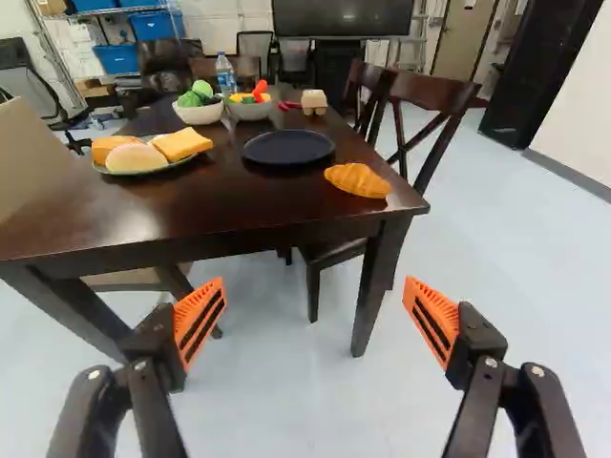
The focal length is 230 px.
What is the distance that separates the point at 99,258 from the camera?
355mm

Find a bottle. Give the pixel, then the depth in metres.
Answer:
(224, 74), 0.821 metres

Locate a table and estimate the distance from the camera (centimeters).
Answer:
[200, 204], 43.0 centimeters

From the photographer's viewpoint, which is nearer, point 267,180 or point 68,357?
point 267,180

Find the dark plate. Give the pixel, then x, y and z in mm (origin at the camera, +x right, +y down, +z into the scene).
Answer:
(288, 149), at (-69, -244, 623)

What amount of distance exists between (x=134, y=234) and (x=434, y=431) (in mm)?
1002

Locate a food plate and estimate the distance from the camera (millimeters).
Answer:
[144, 171], 502 millimeters

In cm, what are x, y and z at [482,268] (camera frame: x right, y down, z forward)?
(93.3, 16.9, 124.9)

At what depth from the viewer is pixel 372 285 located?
1.917 ft

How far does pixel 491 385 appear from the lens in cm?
9.5

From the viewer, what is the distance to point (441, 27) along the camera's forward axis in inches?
146.45

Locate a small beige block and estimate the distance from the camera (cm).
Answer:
(314, 100), 85.5 cm

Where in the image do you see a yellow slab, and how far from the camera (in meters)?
[181, 142], 0.569 meters

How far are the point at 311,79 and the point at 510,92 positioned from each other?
2.513m

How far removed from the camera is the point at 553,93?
88.33 inches

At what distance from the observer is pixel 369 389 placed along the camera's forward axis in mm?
806

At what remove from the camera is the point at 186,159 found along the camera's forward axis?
1.806 feet

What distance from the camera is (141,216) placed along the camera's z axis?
40.2cm

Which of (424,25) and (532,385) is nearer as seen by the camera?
(532,385)

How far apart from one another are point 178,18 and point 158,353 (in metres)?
4.264

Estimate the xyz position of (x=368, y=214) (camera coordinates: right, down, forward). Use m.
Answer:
(0.098, -0.043, 0.408)

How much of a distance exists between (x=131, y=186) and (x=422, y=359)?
3.548ft

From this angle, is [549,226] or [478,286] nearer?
[478,286]
